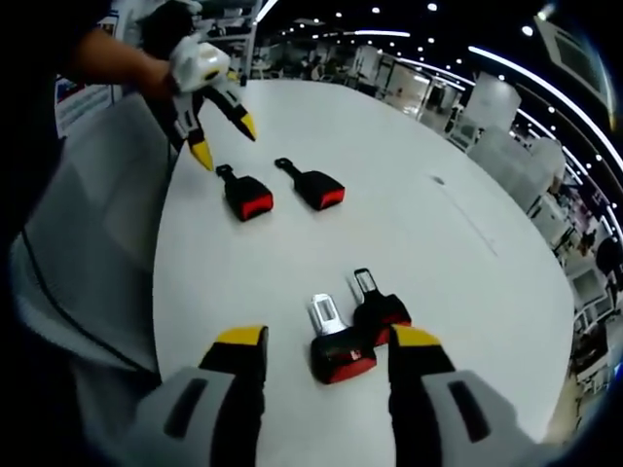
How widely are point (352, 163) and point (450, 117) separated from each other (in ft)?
16.589

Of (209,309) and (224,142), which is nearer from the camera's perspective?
(209,309)

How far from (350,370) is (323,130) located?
56.2 cm

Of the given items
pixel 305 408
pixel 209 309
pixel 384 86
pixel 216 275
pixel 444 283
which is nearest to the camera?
pixel 305 408

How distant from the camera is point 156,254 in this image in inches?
7.86

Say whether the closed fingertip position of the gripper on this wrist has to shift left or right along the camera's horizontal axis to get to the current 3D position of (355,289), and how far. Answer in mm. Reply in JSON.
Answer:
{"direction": "right", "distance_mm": 39}

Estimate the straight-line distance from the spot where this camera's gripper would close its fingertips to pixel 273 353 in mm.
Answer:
74

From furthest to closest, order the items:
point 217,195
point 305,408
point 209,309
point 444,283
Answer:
point 217,195 > point 444,283 > point 209,309 > point 305,408

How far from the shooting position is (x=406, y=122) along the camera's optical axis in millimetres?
888

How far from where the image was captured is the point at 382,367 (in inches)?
6.66

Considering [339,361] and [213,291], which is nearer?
[339,361]

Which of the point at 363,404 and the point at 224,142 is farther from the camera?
the point at 224,142

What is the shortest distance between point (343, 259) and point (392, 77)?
5.457 metres

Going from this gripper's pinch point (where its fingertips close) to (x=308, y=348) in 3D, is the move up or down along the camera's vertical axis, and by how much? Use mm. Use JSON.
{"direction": "down", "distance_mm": 42}

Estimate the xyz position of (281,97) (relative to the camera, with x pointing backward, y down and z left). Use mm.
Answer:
(-769, -634, 162)

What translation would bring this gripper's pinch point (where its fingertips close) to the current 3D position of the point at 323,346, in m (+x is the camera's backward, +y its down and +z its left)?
(-0.029, 0.029, -0.001)

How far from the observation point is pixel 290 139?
0.450m

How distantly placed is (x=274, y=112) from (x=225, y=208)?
1.646ft

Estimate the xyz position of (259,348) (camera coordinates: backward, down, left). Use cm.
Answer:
(-8.1, 5.0, 2.6)

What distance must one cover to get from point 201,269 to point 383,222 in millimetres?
260

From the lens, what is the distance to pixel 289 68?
3.656 metres

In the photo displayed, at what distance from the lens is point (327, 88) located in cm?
119.4

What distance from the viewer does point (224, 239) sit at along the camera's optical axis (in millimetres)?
235

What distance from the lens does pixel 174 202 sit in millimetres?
258

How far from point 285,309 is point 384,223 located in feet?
0.657

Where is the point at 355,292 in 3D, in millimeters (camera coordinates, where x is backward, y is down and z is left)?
(-222, 61, -42)

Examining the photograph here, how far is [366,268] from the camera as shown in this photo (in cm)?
24.6
